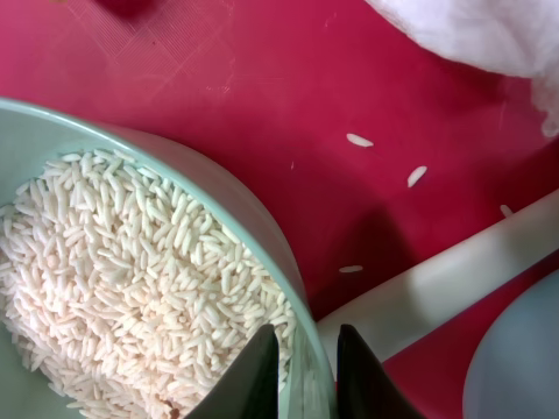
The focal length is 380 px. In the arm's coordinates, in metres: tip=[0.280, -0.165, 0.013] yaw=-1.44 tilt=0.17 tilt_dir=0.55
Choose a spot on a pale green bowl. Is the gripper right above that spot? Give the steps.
Pale green bowl: at (0, 135)
Where the gripper would land: (310, 314)
Error right in the picture ≈ -0.068 m
Error up in the picture ≈ 0.051 m
Picture right, in the arm's axes = (cos(yaw), sin(yaw)) = (cos(-1.44), sin(-1.44)) = (0.130, -0.991)
Picture up, in the arm's axes = (-sin(yaw), cos(yaw)) = (0.991, 0.130)
Move = error right × picture right + error up × picture up = -0.068 × (0.130, -0.991) + 0.051 × (0.991, 0.130) = (0.042, 0.074) m
Target = tip + move = (0.280, -0.165) + (0.042, 0.074) = (0.322, -0.091) m
Distance to move = √(0.042² + 0.074²) = 0.085 m
Lined up (within 0.02 m)? 0.085 ≥ 0.02, so no
